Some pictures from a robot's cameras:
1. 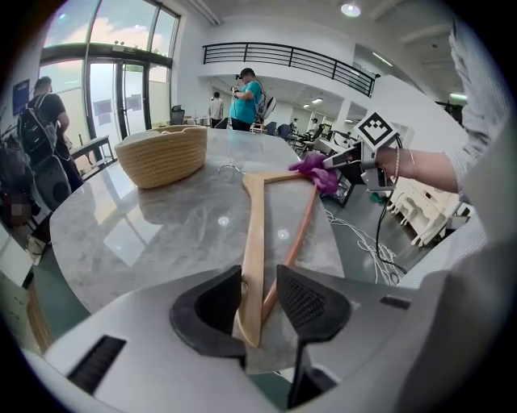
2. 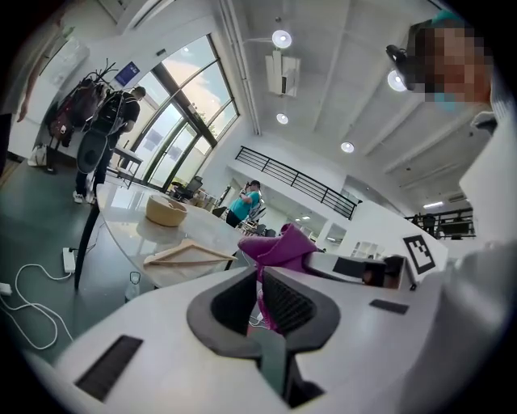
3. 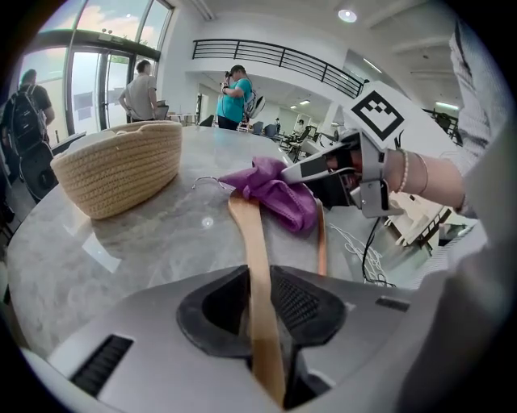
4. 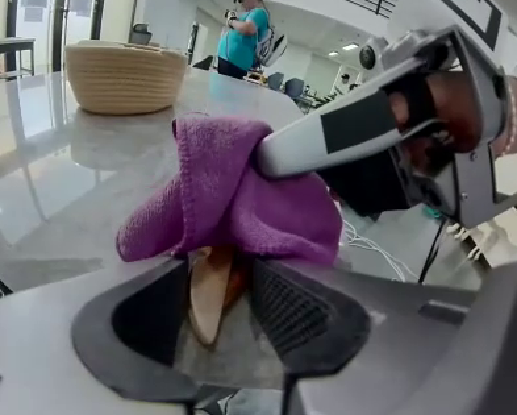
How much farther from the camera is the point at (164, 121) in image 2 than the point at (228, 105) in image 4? 1997 mm
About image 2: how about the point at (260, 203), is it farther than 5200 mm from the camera No
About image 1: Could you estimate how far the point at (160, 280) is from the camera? 91 mm
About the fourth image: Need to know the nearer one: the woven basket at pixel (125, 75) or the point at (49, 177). The point at (49, 177)
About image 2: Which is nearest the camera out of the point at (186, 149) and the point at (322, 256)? The point at (322, 256)
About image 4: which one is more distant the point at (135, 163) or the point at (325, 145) The point at (135, 163)
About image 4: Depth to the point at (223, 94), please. 521 mm
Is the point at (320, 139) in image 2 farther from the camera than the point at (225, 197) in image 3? Yes
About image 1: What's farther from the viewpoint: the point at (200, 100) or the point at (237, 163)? The point at (200, 100)
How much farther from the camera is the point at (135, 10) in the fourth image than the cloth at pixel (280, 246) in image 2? 2098 mm
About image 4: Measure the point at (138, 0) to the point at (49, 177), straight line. 4976 mm
